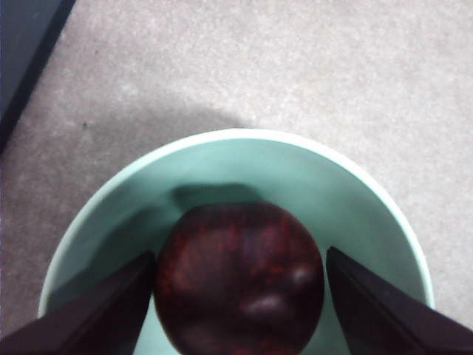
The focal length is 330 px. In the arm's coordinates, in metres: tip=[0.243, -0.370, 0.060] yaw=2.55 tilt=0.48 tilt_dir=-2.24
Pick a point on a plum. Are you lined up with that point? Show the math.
Plum: pixel (239, 285)
Spot straight below the gripper: (244, 258)
Gap right in the image ≈ -0.003 m
Gap up in the image ≈ -0.004 m
Image right, in the arm's axes = (cos(yaw), sin(yaw)) = (cos(2.55), sin(2.55)) = (-0.830, 0.558)
Image up, in the arm's axes = (-sin(yaw), cos(yaw)) = (-0.558, -0.830)
Move = gap right × image right + gap up × image up = -0.003 × (-0.830, 0.558) + (-0.004) × (-0.558, -0.830) = (0.005, 0.002) m
Goal = tip + move = (0.243, -0.370) + (0.005, 0.002) = (0.248, -0.368) m
Length of the move = √(0.005² + 0.002²) = 0.005 m
Lined up (within 0.02 m)? 0.005 < 0.02, so yes
